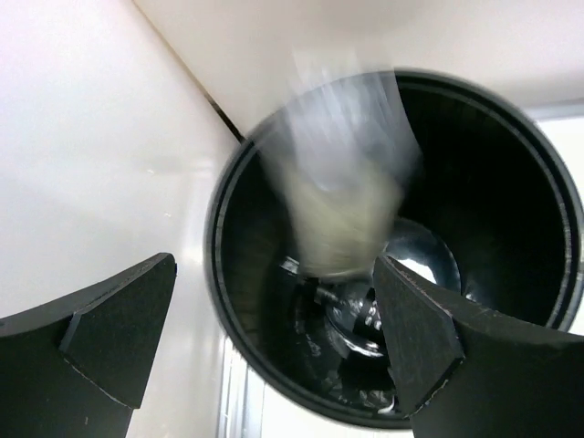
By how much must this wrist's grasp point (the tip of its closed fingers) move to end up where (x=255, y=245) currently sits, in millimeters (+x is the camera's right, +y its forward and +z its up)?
(-21, 167, -4)

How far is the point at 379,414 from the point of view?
7.91 inches

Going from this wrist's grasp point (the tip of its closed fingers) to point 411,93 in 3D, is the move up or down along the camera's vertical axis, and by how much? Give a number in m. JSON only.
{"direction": "up", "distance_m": 0.111}

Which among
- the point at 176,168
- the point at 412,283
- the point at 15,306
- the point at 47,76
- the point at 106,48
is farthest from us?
the point at 176,168

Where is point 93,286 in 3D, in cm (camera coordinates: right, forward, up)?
(-5.7, 10.5, -1.9)

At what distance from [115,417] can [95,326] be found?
0.031 m

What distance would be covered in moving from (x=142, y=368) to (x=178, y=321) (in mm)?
341

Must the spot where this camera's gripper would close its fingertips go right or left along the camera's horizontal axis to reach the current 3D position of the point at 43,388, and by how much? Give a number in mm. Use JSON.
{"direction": "left", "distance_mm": 44}

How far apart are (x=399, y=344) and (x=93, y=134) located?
1.046ft

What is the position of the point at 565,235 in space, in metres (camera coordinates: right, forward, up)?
(0.161, 0.203, -0.008)

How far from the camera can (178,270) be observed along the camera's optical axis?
44.6 centimetres

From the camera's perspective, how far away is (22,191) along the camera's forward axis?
0.259 m

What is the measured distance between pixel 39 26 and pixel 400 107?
28.6 centimetres

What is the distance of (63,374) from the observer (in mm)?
79

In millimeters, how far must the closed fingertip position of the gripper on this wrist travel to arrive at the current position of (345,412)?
116

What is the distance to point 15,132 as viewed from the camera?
255 millimetres

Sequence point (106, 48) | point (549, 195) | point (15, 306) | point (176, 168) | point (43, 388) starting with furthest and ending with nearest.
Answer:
1. point (176, 168)
2. point (106, 48)
3. point (15, 306)
4. point (549, 195)
5. point (43, 388)

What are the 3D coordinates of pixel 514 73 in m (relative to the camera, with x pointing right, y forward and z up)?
(0.290, 0.448, 0.189)

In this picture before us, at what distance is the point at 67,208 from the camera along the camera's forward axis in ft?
0.969

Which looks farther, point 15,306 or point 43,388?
point 15,306

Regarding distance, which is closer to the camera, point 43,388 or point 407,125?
point 43,388

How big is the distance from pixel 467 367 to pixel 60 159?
320 millimetres

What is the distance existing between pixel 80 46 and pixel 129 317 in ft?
0.990

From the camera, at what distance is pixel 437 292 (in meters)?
0.099

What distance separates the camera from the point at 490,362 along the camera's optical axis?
6.1cm

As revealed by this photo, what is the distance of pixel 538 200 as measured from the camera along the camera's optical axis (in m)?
0.227

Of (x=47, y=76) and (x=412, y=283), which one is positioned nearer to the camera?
(x=412, y=283)
